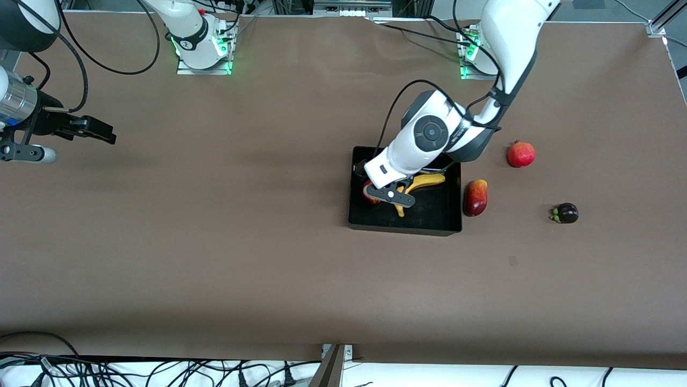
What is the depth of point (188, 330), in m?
0.981
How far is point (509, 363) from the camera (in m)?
0.958
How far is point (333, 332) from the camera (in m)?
0.975
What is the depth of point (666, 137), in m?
1.180
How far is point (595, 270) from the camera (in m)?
1.039
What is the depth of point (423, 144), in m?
0.648
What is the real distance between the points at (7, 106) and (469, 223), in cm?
107.4
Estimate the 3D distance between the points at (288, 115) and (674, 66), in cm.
141.4
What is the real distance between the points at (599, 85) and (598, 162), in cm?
30.5
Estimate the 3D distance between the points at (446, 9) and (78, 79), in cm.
203.2
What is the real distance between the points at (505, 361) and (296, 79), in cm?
109.9
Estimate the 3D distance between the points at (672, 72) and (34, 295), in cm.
222.6
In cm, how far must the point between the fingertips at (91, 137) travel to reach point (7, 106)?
21.9
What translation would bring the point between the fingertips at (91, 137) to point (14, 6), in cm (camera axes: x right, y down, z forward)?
11.7, -11.8, -29.8
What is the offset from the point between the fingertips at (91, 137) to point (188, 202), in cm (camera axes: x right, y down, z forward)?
4.3, 14.7, 36.4
